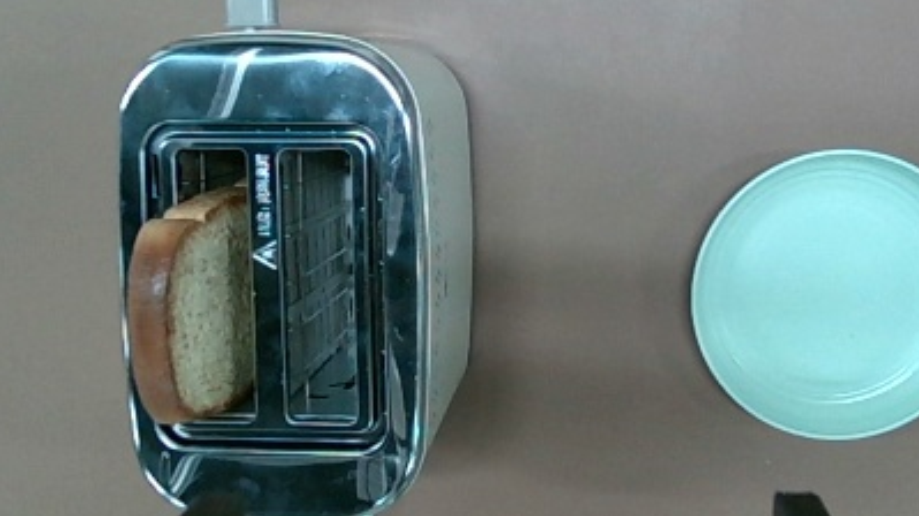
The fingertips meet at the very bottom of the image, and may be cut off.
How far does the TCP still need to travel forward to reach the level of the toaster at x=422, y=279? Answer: 10.9 inches
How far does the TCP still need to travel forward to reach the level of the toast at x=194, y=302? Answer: 9.9 inches
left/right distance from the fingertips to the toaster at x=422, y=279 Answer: Left: 2.5 inches
